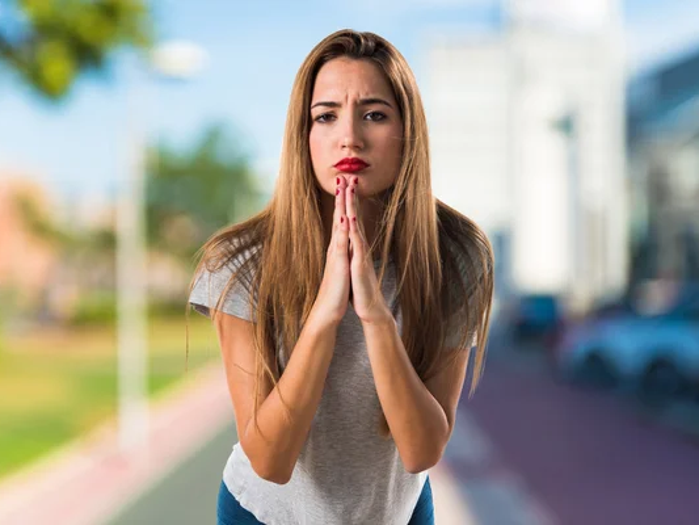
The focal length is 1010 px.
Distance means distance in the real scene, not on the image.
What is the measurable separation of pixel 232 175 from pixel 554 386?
148ft

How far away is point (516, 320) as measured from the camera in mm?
29853

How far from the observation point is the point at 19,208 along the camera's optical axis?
55777 mm

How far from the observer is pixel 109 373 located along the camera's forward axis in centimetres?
2485

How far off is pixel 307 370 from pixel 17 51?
15.3 m

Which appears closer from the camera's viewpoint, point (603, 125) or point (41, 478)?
point (41, 478)

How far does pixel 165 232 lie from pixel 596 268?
1009 inches

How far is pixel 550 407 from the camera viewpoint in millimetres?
15991

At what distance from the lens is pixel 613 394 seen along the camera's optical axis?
17290 millimetres

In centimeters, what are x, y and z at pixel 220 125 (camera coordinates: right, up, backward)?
(-822, 877, -6473)

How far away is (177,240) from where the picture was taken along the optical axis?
61.8 meters

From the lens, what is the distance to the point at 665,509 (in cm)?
843

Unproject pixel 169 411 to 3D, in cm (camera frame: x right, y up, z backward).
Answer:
(-279, -231, -1571)

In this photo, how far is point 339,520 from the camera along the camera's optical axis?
1.48 metres

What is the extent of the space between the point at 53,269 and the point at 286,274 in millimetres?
64930

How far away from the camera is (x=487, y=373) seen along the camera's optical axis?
23.0m

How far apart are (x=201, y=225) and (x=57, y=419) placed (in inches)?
1883

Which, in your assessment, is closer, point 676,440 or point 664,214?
point 676,440

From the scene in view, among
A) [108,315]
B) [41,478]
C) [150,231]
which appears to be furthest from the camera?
[150,231]

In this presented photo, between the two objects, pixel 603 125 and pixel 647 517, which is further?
pixel 603 125

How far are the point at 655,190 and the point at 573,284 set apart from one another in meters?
11.5

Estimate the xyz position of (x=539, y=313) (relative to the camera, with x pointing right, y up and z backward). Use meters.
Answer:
(5.57, -1.48, -29.64)

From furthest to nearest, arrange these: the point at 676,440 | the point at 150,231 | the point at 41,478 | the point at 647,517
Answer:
the point at 150,231 > the point at 676,440 > the point at 41,478 > the point at 647,517
